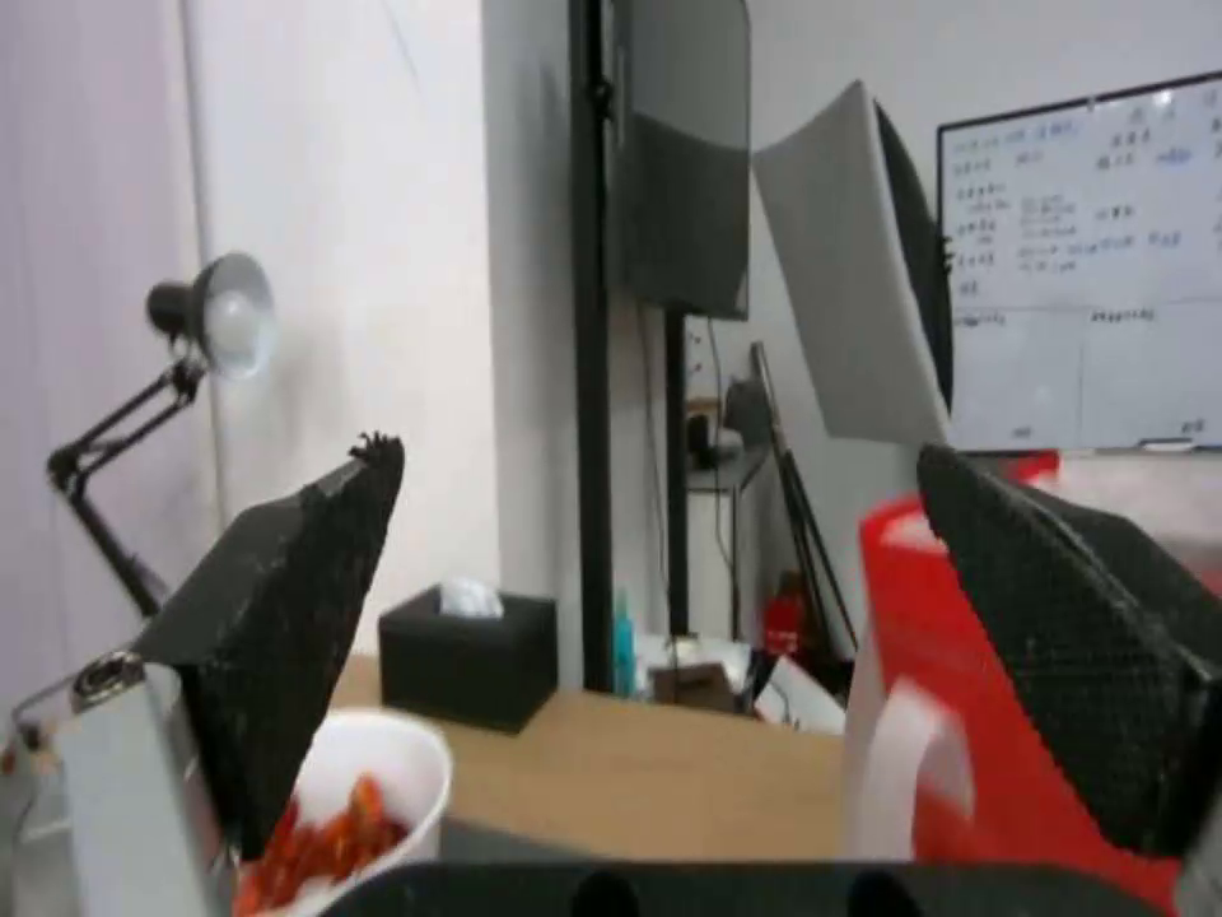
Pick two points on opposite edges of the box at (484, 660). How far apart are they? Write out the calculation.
Real size ≈ 22.5 cm
Edge pixels: (379, 650), (556, 667)
Size in pixels = √((556 - 379)² + (667 - 650)²) = 178 px
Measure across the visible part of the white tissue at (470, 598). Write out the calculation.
Real size ≈ 8.0 cm
Edge pixels: (441, 598), (499, 598)
Size in pixels = 499 - 441 = 58 px
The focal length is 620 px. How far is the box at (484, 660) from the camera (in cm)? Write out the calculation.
Depth = focal length × real size / size in pixels = 620 × 22.5 / 178 = 78.4 cm
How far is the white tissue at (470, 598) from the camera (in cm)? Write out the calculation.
Depth = focal length × real size / size in pixels = 620 × 8.0 / 58 = 85.5 cm
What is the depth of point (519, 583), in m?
0.928
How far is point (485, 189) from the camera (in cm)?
83.2
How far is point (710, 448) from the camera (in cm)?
208.2
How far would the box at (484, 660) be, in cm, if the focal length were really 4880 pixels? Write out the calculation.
Depth = focal length × real size / size in pixels = 4880 × 22.5 / 178 = 616.9 cm
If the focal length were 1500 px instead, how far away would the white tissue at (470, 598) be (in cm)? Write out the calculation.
Depth = focal length × real size / size in pixels = 1500 × 8.0 / 58 = 206.9 cm
